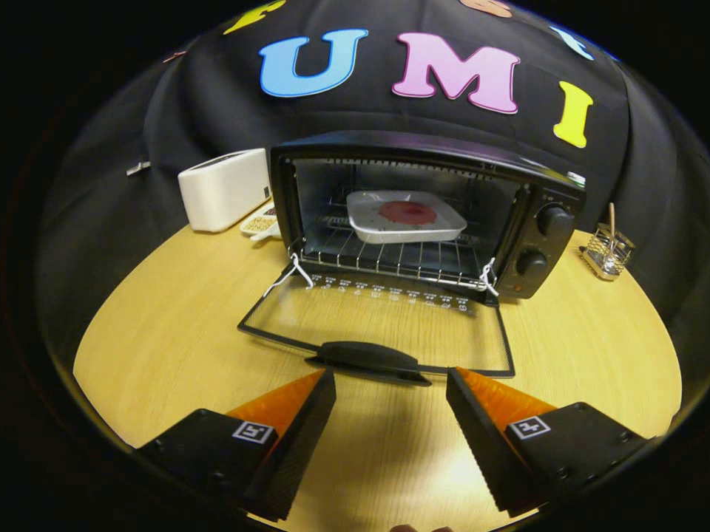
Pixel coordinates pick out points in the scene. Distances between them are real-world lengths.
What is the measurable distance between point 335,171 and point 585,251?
0.542 meters

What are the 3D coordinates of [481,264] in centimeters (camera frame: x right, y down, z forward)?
(15.0, -0.4, 26.2)

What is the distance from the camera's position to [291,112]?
0.524 meters

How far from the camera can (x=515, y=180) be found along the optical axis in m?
0.170

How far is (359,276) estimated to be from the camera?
31.5cm

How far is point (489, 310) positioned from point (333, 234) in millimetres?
250

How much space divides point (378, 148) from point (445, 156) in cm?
6.0

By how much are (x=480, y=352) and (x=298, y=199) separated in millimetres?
279

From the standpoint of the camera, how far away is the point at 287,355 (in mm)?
230

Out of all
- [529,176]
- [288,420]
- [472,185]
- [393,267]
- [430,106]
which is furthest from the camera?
[430,106]

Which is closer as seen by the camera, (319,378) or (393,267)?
(319,378)

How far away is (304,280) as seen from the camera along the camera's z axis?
0.322 m

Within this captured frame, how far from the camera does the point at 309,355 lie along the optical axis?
0.758ft

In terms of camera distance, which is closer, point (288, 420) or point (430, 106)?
point (288, 420)

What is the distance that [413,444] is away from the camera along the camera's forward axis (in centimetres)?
14.6

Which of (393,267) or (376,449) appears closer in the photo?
(376,449)

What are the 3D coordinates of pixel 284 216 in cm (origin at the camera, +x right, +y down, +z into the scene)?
(-8.2, -6.4, 26.6)

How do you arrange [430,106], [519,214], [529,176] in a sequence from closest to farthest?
[529,176] → [519,214] → [430,106]

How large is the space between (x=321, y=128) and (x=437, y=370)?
671mm

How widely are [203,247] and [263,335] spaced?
327 millimetres

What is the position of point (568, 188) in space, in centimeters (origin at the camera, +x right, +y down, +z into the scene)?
(19.8, -9.1, 15.2)

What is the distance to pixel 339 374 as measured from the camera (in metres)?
0.213

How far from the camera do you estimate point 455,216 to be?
292mm
